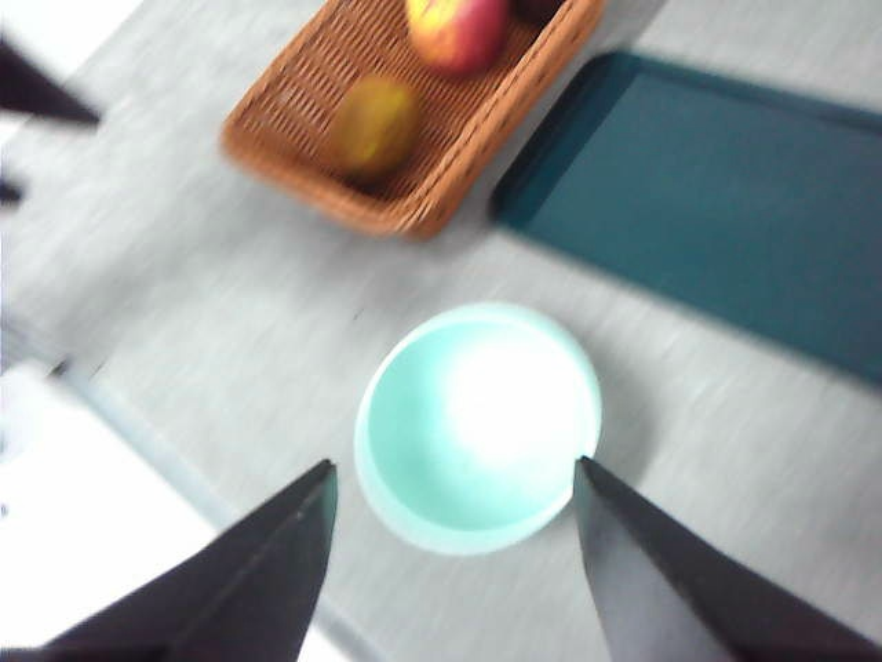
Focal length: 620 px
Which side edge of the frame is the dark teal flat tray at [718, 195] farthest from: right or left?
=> left
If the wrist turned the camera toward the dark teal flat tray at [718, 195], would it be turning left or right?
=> right
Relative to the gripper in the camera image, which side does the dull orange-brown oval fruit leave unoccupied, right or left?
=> right
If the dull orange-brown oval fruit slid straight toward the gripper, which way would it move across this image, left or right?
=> right
